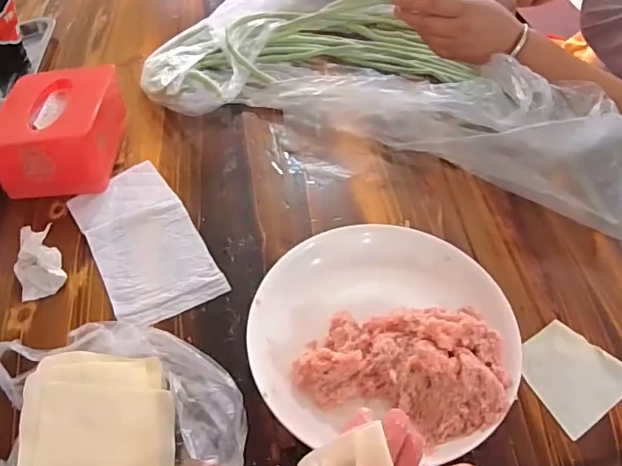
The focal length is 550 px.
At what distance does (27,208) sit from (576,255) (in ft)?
1.745

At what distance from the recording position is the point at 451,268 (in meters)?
0.426

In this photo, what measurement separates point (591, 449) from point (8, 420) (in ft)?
1.479

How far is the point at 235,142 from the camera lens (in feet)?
1.800

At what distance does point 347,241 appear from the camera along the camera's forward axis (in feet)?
1.425

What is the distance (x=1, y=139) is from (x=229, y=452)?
0.354 m

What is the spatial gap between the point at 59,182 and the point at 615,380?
0.523 metres

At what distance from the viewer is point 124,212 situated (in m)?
0.475

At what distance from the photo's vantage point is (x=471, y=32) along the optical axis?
21.83 inches

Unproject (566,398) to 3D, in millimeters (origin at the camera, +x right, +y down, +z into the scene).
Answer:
(200, 125, 376)

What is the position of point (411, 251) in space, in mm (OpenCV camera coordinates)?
(82, 15, 438)

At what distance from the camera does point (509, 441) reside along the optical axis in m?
0.355

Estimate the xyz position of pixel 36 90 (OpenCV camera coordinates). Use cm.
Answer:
(-27.4, -15.2, 48.6)

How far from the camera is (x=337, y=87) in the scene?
1.730 feet

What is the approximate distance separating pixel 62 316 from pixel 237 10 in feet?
1.442

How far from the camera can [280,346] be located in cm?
38.7

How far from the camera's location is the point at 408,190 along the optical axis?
20.25 inches
